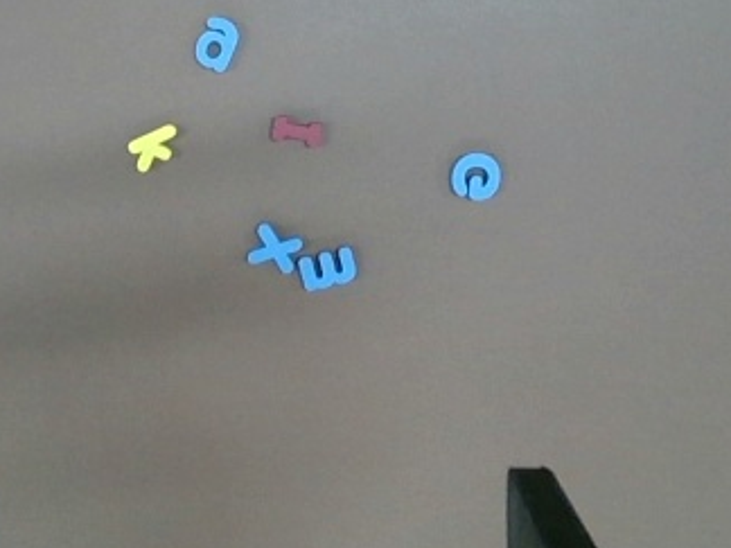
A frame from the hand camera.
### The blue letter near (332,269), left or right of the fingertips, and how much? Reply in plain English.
To line the gripper up with the blue letter near (332,269), it needs to move 3.0 cm right.

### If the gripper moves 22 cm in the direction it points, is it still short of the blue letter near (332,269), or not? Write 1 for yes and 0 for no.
1

